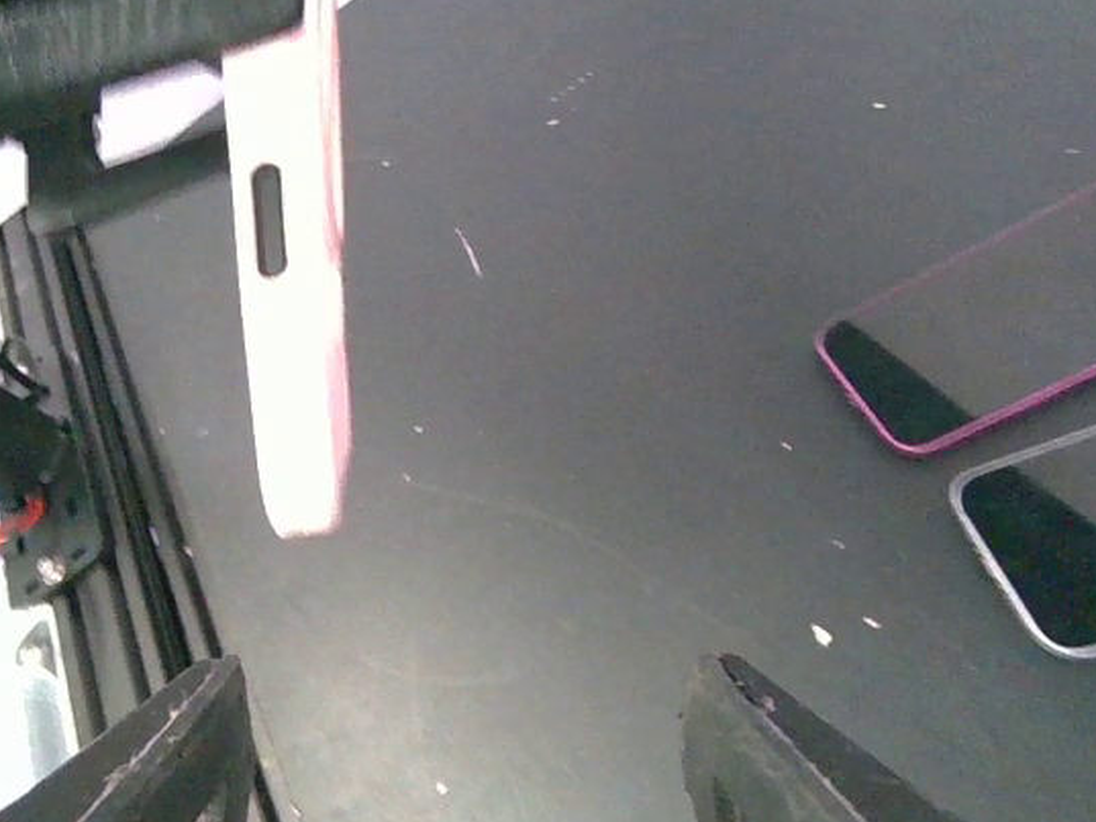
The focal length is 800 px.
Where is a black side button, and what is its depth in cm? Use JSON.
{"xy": [270, 204], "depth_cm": 12.2}
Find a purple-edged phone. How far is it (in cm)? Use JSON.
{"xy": [994, 331], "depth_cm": 31.6}
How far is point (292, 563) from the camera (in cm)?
41.0
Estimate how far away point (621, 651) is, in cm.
32.4
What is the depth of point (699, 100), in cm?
44.7
